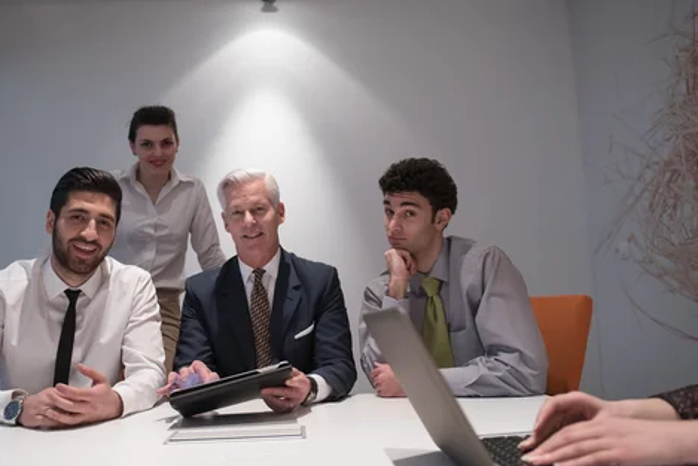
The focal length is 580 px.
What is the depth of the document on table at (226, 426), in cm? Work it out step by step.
Edges: (168, 429), (303, 425)
Actual span ≈ 30.1 cm
Span in the image = √((303 - 168)² + (429 - 425)²) = 135 px
Depth = focal length × actual span / span in the image = 580 × 30.1 / 135 = 129.3 cm
